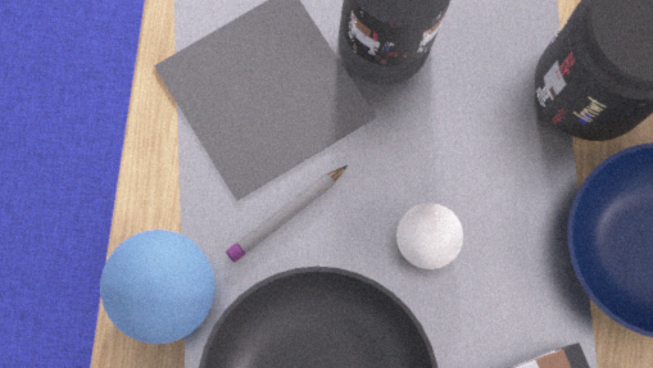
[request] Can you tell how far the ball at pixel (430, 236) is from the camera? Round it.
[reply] 26 inches or so.
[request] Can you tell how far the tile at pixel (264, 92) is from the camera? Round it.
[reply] 28 inches or so.
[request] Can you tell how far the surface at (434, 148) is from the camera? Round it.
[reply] 28 inches or so.
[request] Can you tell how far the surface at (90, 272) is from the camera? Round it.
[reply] 61 inches or so.
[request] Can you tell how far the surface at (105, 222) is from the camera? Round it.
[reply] 62 inches or so.
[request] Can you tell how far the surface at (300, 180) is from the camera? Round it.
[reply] 28 inches or so.
